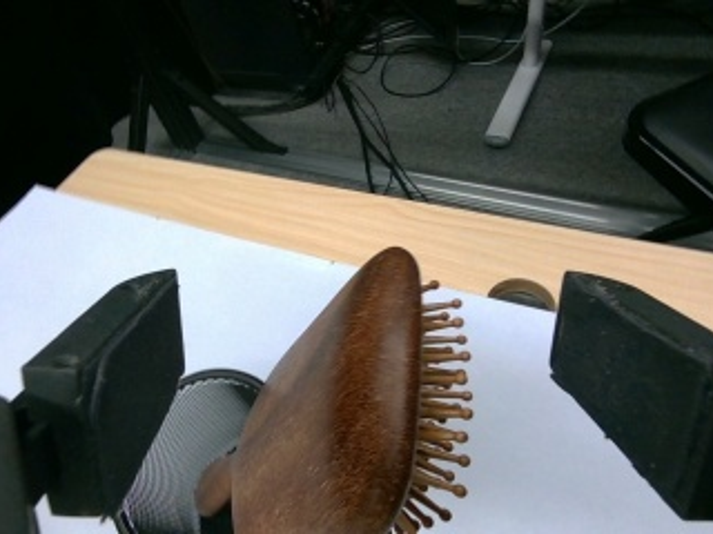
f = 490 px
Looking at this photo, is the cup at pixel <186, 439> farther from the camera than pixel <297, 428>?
yes
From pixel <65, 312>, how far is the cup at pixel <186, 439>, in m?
0.236 m
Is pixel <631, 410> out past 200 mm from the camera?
no
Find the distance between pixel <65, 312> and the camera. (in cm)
42.0 cm or so.
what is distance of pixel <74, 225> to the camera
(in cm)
Estimated at 49.0 cm.
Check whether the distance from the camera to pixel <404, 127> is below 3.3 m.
yes
